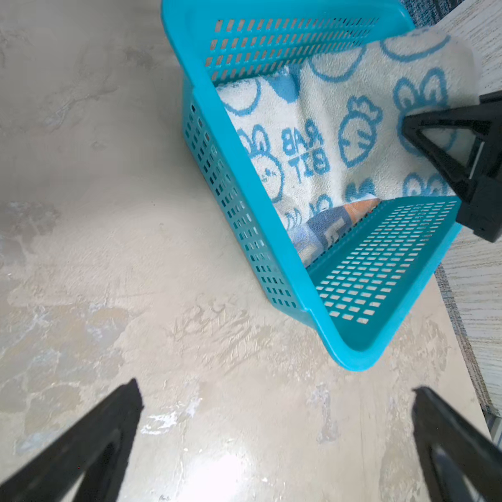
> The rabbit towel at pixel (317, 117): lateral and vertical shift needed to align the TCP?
4.4 centimetres to the right, 6.7 centimetres up
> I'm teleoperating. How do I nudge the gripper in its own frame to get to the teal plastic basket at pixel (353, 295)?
7.3 centimetres to the right, 6.5 centimetres down, 14.3 centimetres forward
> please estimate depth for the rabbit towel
27.0 centimetres
